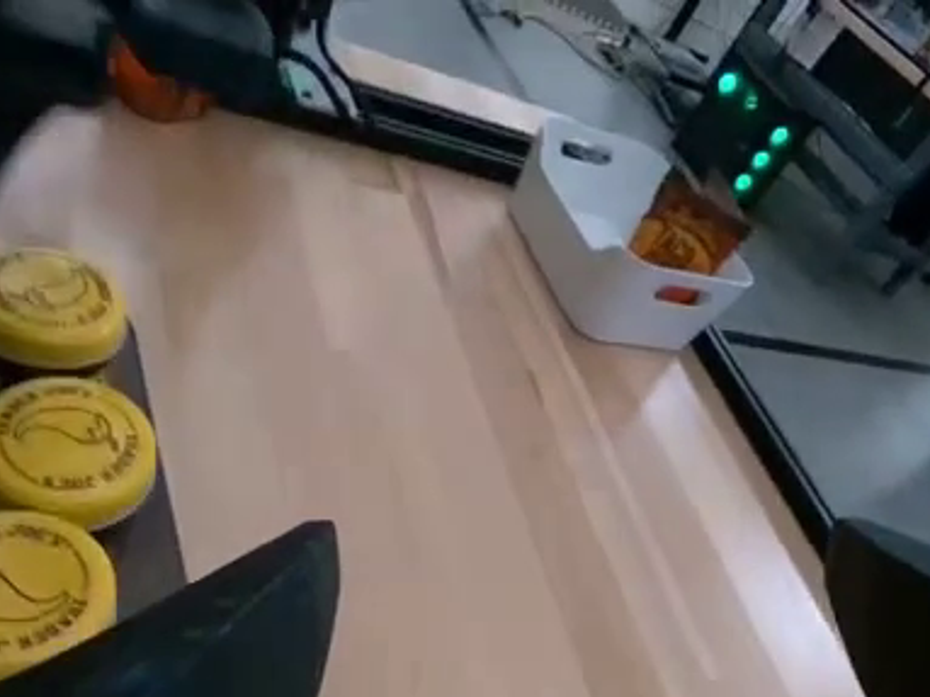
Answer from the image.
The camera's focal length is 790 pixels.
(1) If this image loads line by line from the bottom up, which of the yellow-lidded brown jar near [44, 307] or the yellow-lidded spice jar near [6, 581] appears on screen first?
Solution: the yellow-lidded spice jar
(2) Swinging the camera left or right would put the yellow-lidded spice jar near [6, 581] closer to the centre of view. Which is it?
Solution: left
